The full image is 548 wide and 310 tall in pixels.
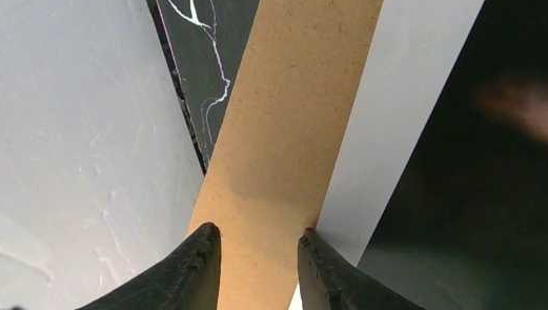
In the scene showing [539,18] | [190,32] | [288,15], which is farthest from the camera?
[190,32]

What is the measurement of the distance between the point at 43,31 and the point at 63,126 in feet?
0.134

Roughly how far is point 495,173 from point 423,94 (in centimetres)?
2.3

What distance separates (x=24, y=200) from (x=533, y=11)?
0.195 meters

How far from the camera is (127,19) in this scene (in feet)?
0.713

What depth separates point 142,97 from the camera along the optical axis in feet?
0.764

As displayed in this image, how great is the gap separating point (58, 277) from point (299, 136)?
6.02 inches

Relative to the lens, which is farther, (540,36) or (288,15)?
(288,15)

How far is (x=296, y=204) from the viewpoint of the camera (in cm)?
14.6

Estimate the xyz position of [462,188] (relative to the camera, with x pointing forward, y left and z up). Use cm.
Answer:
(10.4, -4.3, -0.8)

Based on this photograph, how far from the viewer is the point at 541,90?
0.270 feet

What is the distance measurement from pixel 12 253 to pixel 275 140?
0.136 metres

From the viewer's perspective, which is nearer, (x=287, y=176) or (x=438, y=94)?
(x=438, y=94)

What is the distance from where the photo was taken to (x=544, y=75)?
0.265ft

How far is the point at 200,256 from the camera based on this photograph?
0.110 m

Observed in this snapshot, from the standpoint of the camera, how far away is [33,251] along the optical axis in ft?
0.655

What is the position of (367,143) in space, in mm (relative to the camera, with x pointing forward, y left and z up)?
(114, -23, 3)

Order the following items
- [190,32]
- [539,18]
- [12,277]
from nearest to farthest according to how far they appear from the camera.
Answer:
[539,18] → [190,32] → [12,277]

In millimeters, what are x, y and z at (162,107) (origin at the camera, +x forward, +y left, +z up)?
(244, 60, 25)

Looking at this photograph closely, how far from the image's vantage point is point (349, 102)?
0.364 feet

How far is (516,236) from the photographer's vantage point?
0.333ft

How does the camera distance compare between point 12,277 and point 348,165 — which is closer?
point 348,165

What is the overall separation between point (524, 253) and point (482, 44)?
0.164 ft
